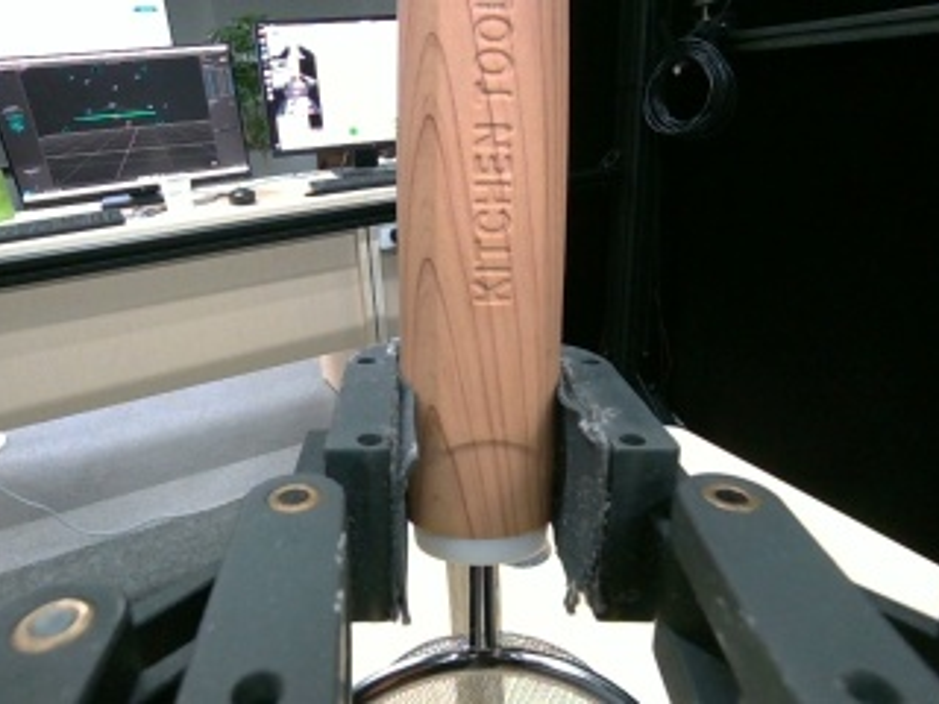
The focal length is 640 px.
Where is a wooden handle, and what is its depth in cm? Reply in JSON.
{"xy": [485, 48], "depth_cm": 8.7}
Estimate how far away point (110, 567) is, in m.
1.526
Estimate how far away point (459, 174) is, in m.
0.089
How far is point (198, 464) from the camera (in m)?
1.920
